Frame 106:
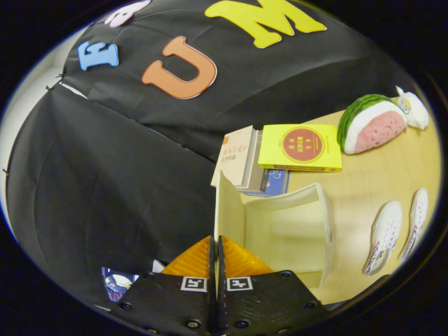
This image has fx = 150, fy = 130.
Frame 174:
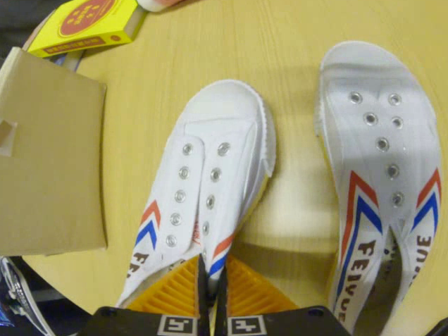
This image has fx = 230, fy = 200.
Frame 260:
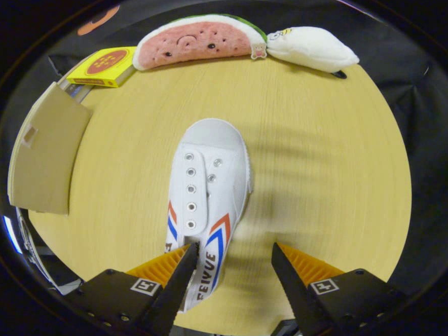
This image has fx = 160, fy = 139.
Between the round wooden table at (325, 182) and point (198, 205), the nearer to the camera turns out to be point (198, 205).
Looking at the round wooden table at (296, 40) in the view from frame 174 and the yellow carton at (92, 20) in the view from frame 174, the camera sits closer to the round wooden table.
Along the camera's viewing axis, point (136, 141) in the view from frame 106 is 75 cm out.
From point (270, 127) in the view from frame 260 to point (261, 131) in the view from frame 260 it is 2 cm.
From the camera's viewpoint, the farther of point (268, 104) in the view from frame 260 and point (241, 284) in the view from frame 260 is point (268, 104) in the view from frame 260.
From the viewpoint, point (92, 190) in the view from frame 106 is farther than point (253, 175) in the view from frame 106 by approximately 10 cm.
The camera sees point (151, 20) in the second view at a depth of 28 cm.
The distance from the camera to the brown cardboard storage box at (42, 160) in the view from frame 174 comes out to 17 cm.
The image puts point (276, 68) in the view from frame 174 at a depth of 18 cm.
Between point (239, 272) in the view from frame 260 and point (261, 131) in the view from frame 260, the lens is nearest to point (239, 272) in the view from frame 260.
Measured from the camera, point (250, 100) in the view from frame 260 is 24 cm away.
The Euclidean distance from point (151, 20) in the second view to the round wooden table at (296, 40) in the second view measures 26 cm.
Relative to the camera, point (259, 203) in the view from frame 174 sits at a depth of 17 cm.
